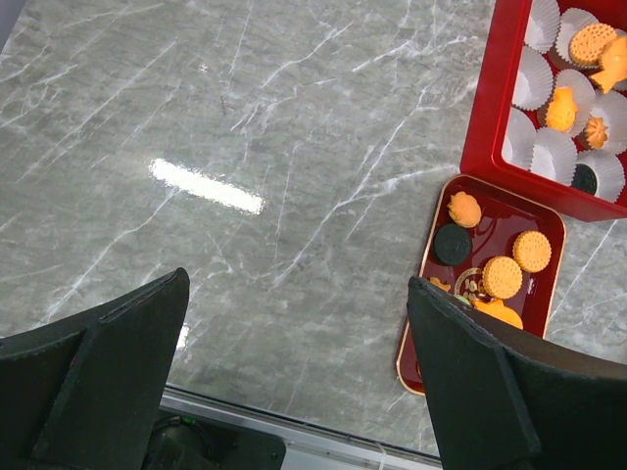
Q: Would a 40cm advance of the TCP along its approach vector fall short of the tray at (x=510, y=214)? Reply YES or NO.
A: NO
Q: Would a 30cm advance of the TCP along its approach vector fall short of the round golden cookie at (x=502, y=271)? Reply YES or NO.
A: NO
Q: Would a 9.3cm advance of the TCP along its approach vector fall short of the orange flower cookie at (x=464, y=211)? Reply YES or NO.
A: YES
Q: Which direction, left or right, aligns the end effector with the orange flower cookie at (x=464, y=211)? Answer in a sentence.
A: To line up with the orange flower cookie at (x=464, y=211), the gripper must shift right.
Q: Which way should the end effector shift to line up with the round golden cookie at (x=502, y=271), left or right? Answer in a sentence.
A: The round golden cookie at (x=502, y=271) lies to the gripper's right.
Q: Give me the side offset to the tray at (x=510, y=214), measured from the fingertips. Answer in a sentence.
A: Seen from the wrist camera, the tray at (x=510, y=214) is offset from the fingertips by 23.6cm to the right.
